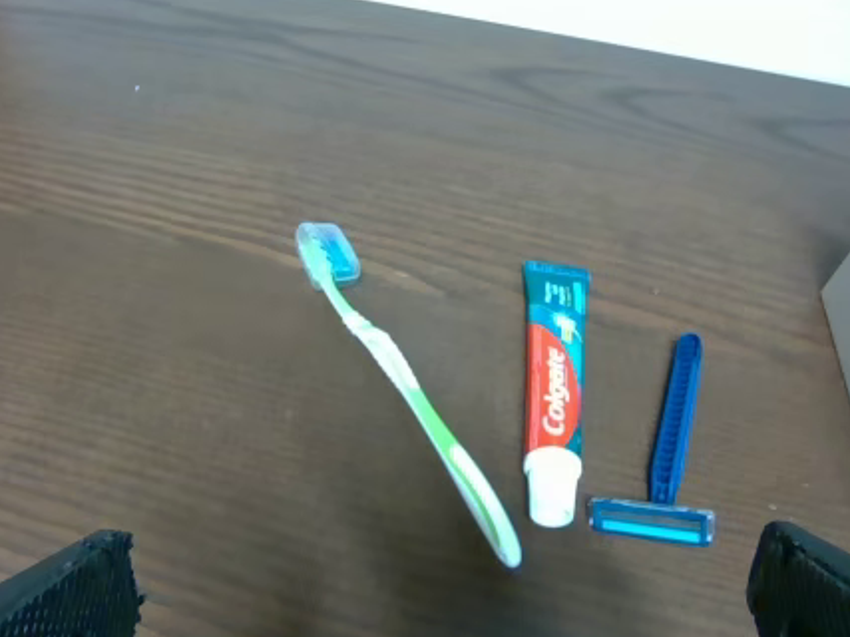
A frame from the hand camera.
Suppose the robot is aiming for the toothbrush at (407,403) but is positioned above the flat Colgate toothpaste tube at (554,385) by mistake. To fix this, should it move right or left?
A) left
B) right
Answer:
A
If the next step is backing off from the blue plastic razor at (671,442), which way, left or right in the camera image, should the gripper head?
A) left
B) right
Answer:
A
To pass between the flat Colgate toothpaste tube at (554,385) and the toothbrush at (407,403) without going around either, which side of the flat Colgate toothpaste tube at (554,385) should the fingers skim past, right or left?
A) right
B) left
Answer:
B
